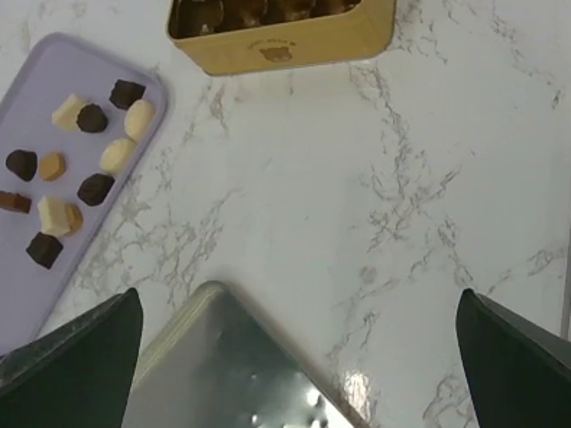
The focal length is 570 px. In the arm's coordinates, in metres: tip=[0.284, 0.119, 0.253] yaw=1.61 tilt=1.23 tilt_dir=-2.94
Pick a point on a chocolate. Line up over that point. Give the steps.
Chocolate: pixel (96, 187)
Where the gripper would land: (462, 370)
Gap right in the image ≈ -0.309 m
Gap up in the image ≈ 0.175 m
Image right, in the arm's axes = (cos(yaw), sin(yaw)) = (cos(1.61), sin(1.61)) = (-0.039, 0.999)
Image up, in the arm's axes = (-sin(yaw), cos(yaw)) = (-0.999, -0.039)
Move = gap right · image right + gap up · image up = -0.309 · (-0.039, 0.999) + 0.175 · (-0.999, -0.039) = (-0.163, -0.316) m
Goal = tip + move = (0.284, 0.119) + (-0.163, -0.316) = (0.121, -0.197) m
Length of the move = √((-0.163)² + (-0.316)²) = 0.356 m
Already lined up (within 0.02 m)? 0.356 ≥ 0.02, so no
